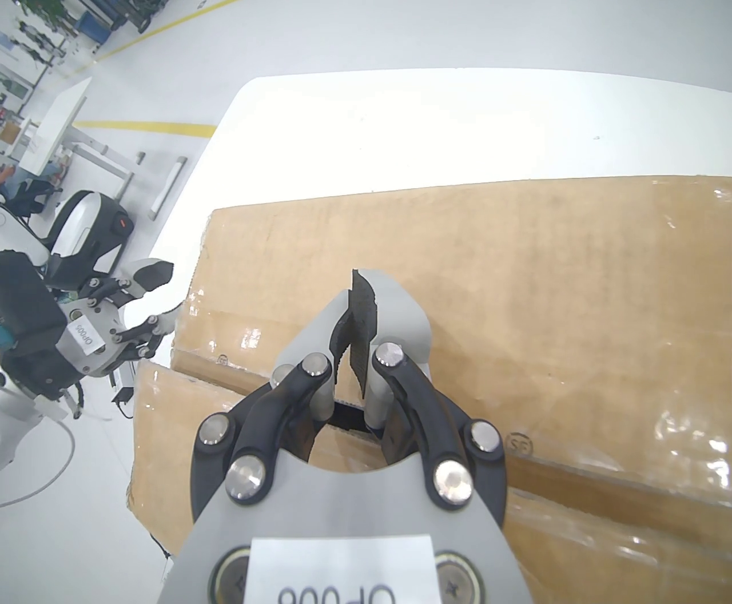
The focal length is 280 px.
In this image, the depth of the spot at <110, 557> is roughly 1168 mm.
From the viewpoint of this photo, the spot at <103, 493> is 1306 mm away.
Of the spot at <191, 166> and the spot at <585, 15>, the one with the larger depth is the spot at <191, 166>.
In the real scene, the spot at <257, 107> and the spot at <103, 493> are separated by 1991 mm, point to point.
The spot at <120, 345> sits 255 mm from the camera.
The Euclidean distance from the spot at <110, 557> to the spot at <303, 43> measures 2934 mm.
